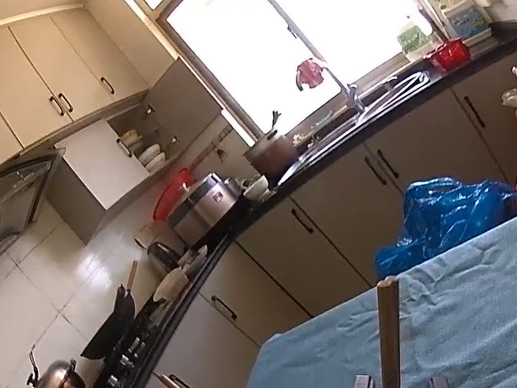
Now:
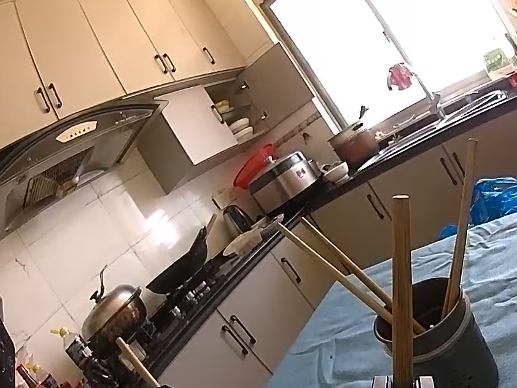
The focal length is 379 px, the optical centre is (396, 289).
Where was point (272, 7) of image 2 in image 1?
[169, 20]
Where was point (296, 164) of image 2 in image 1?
[213, 188]
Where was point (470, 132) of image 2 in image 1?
[393, 124]
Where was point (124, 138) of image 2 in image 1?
[29, 197]
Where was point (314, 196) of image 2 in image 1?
[236, 219]
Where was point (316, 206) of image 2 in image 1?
[240, 230]
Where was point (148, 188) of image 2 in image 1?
[67, 242]
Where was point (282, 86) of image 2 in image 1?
[188, 104]
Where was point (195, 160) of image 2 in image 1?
[106, 204]
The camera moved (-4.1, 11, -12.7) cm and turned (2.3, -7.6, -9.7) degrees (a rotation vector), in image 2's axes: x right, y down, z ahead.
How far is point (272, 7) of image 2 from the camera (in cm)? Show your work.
In image 1: (169, 20)
Lens distortion: too large to triangulate
Depth by eye ≈ 174.2 cm
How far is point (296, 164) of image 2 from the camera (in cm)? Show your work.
In image 1: (213, 188)
Lens distortion: too large to triangulate
Depth by eye ≈ 172.4 cm
